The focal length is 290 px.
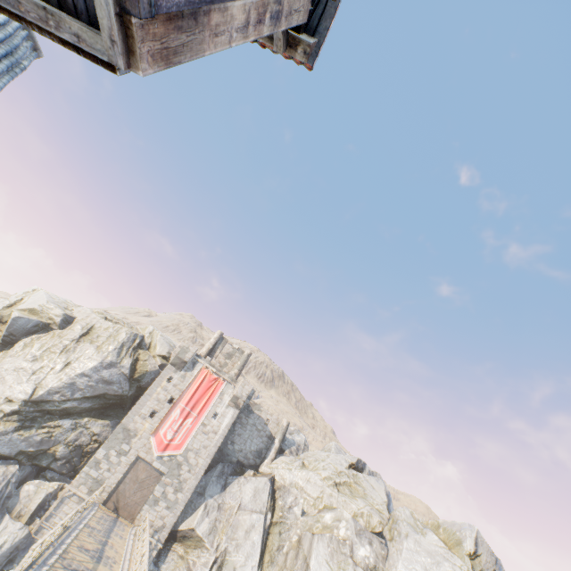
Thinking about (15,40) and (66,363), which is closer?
(15,40)

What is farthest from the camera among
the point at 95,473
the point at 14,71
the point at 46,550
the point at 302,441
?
the point at 302,441

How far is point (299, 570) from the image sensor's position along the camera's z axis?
22453 millimetres

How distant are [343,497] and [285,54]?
34600mm

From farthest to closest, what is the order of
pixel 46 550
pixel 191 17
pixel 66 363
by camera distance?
1. pixel 66 363
2. pixel 46 550
3. pixel 191 17

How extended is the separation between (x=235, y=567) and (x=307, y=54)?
107ft

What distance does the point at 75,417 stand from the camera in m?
25.8

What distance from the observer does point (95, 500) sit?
23.2 meters

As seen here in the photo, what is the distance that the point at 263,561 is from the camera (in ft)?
79.0

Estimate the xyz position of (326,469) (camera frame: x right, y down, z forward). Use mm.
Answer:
(4509, 20025, 31031)

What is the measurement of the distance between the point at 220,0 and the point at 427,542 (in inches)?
1282

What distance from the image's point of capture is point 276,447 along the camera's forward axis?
32656mm

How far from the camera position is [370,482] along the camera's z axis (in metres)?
32.0

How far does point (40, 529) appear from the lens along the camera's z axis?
21500 millimetres

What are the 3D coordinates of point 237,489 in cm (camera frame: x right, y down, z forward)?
(-474, 2025, 2836)

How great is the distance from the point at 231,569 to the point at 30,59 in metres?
32.6

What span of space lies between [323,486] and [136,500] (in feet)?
56.6

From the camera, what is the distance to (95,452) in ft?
85.1

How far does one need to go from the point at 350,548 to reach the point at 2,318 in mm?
39497

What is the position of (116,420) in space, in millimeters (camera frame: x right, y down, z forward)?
(-16341, 13064, 27594)

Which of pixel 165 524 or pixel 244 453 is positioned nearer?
pixel 165 524

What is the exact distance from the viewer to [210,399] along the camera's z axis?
30.0 meters

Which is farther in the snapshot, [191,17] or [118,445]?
[118,445]
